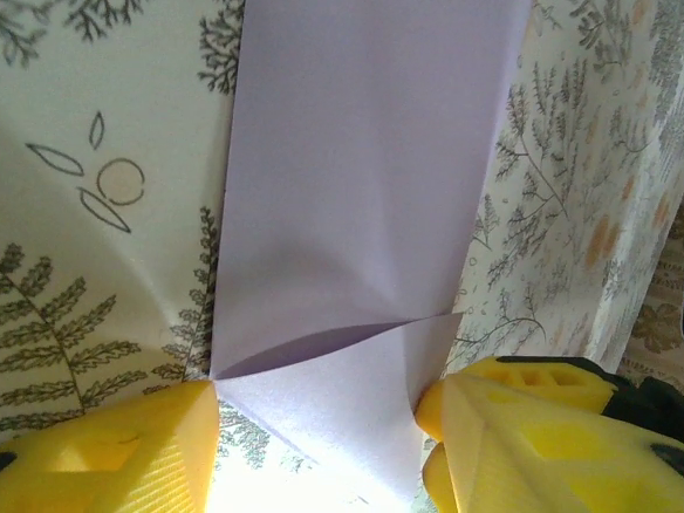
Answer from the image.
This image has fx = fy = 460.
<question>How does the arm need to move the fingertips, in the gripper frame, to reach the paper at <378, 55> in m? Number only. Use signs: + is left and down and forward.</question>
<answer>(-0.011, -0.063, 0.041)</answer>
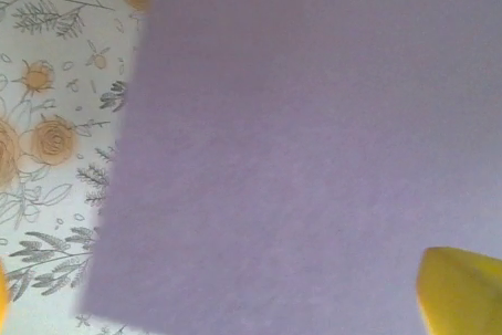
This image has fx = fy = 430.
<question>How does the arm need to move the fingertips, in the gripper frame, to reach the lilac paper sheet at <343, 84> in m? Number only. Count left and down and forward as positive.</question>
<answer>(-0.056, -0.005, 0.098)</answer>
